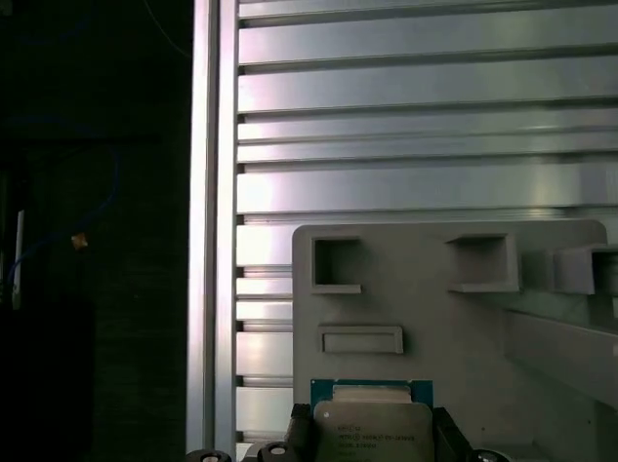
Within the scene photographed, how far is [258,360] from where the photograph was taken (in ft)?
0.923

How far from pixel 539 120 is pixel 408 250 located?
13.9cm

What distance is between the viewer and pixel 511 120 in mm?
286

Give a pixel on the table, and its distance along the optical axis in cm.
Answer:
[427, 125], 28.7 cm

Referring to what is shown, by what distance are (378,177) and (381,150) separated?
21 mm

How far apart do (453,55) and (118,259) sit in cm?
119.2

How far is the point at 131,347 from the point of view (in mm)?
1196

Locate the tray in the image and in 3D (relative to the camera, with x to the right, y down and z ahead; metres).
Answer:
(416, 289), at (0.077, 0.042, 0.275)

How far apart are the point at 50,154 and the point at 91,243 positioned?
331mm

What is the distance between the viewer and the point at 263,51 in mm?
305

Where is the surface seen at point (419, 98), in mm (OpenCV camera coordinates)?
(82, -99, 290)

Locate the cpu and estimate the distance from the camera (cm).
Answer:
[374,437], 13.7 cm

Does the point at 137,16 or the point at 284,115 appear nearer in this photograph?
the point at 284,115

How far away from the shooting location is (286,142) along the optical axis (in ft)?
0.973

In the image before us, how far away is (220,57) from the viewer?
1.009 feet

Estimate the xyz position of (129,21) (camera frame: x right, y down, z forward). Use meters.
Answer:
(-0.601, -0.700, 1.293)

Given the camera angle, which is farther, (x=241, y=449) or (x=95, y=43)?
(x=95, y=43)

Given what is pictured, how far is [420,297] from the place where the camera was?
0.902 ft

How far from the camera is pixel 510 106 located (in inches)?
11.27
